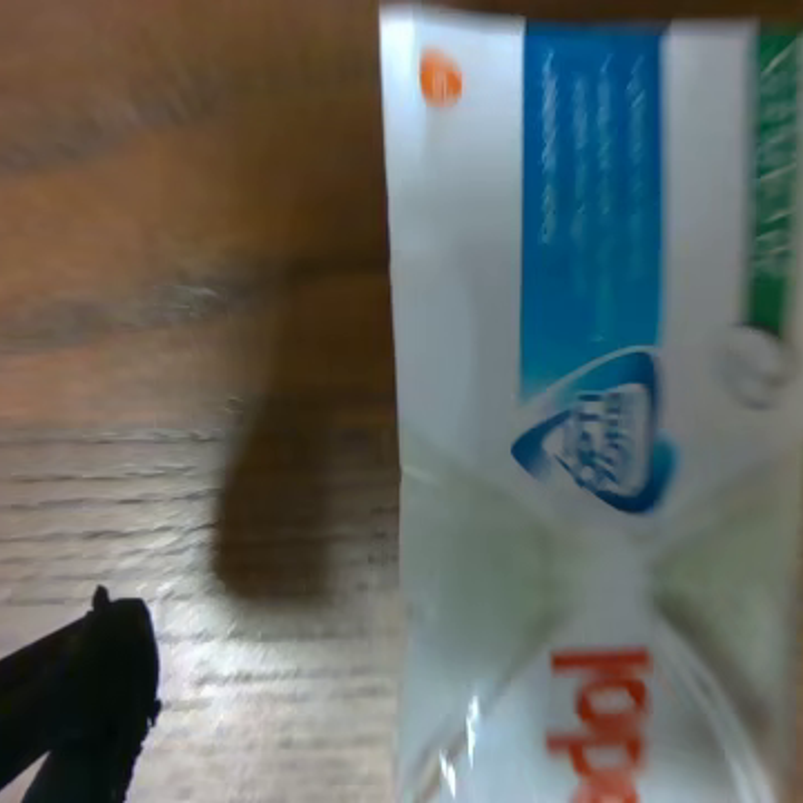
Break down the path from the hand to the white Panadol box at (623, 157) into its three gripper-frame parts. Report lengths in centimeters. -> 1.6 to the right, 6.0 up and 3.3 forward
